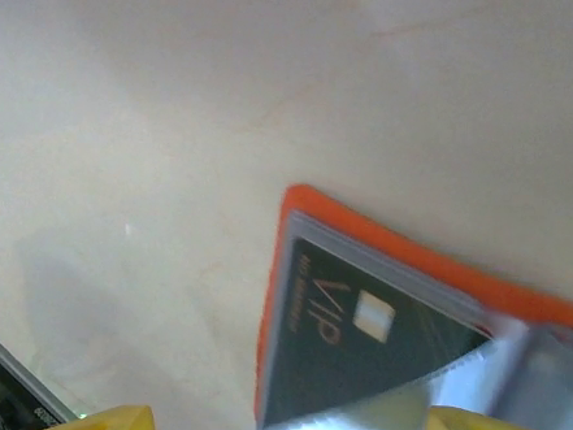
- What distance separates the spot at (x=425, y=227) from the camera?
- The spot at (x=425, y=227) sits about 117 mm away.
- Which of the spot at (x=313, y=164) and the spot at (x=94, y=170) is at the front, depth-wise?
- The spot at (x=313, y=164).
- How far away from the viewer does the spot at (x=260, y=120) sit?
- It's 138 mm away.
- Can you tell me whether the spot at (x=430, y=387) or the spot at (x=142, y=222) is closer to the camera?
- The nearer one is the spot at (x=430, y=387).
- Say how far the spot at (x=313, y=164) is from the spot at (x=430, y=387).
- Around 61 mm.
